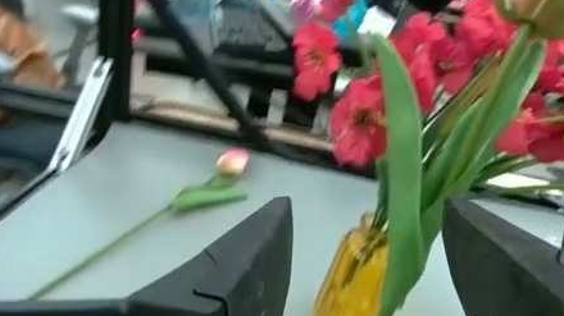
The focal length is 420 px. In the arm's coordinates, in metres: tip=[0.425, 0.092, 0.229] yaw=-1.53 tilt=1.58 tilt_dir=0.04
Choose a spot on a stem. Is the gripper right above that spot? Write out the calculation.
Stem: pixel (49, 288)
Spot straight below the gripper: below the picture
Error right in the picture ~ -0.196 m
Error up in the picture ~ 0.178 m
Picture right, in the arm's axes = (cos(yaw), sin(yaw)) = (cos(-1.53), sin(-1.53)) = (0.041, -0.999)
Picture up, in the arm's axes = (-sin(yaw), cos(yaw)) = (0.999, 0.041)
Move = error right * picture right + error up * picture up = -0.196 * (0.041, -0.999) + 0.178 * (0.999, 0.041) = (0.170, 0.203) m
Target = tip + move = (0.425, 0.092) + (0.170, 0.203) = (0.595, 0.295) m
Distance to move = sqrt(0.170**2 + 0.203**2) = 0.265 m
Lined up (within 0.02 m)? 0.265 >= 0.02, so no
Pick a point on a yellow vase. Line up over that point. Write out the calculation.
Yellow vase: pixel (348, 301)
Spot straight below the gripper: below the picture
Error right in the picture ~ 0.044 m
Error up in the picture ~ 0.181 m
Picture right, in the arm's axes = (cos(yaw), sin(yaw)) = (cos(-1.53), sin(-1.53)) = (0.041, -0.999)
Picture up, in the arm's axes = (-sin(yaw), cos(yaw)) = (0.999, 0.041)
Move = error right * picture right + error up * picture up = 0.044 * (0.041, -0.999) + 0.181 * (0.999, 0.041) = (0.183, -0.037) m
Target = tip + move = (0.425, 0.092) + (0.183, -0.037) = (0.608, 0.055) m
Distance to move = sqrt(0.183**2 + (-0.037)**2) = 0.187 m
Already lined up (within 0.02 m)? 0.187 >= 0.02, so no
